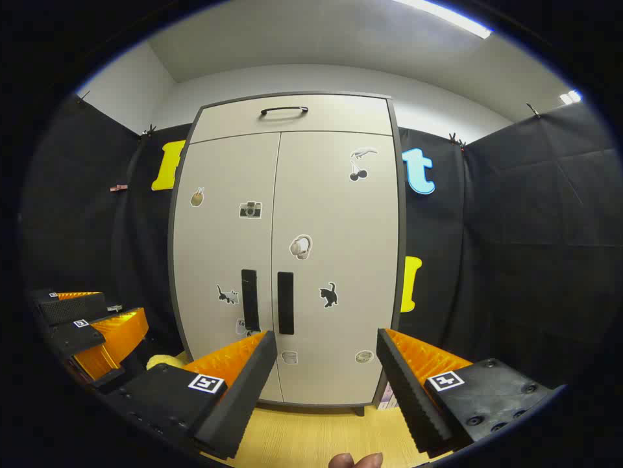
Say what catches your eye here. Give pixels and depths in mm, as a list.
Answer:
- tall beige shoe cabinet (291,253): 362 mm
- black vertical handle (249,299): 358 mm
- matching handle (285,302): 357 mm

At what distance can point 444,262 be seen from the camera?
2.383 ft

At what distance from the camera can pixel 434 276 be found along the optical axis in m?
0.730

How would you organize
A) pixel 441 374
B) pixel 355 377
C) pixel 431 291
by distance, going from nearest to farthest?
pixel 441 374
pixel 355 377
pixel 431 291

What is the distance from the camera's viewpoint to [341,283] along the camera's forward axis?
356 millimetres

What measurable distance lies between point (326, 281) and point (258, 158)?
12.37 inches

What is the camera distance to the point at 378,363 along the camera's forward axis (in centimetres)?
34.3

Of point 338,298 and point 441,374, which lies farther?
point 338,298

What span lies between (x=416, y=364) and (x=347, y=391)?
1.572 feet

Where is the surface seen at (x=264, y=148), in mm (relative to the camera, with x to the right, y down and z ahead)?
(-102, -208, 372)

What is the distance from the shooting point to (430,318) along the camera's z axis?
71.3 centimetres

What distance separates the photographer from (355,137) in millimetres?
363

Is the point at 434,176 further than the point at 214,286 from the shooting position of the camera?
Yes

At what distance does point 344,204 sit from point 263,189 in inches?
6.34

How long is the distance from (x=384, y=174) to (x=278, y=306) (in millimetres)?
363

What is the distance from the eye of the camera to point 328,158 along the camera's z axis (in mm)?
365

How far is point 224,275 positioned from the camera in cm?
36.3

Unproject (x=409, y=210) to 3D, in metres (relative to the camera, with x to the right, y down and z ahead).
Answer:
(0.415, -0.120, 0.765)
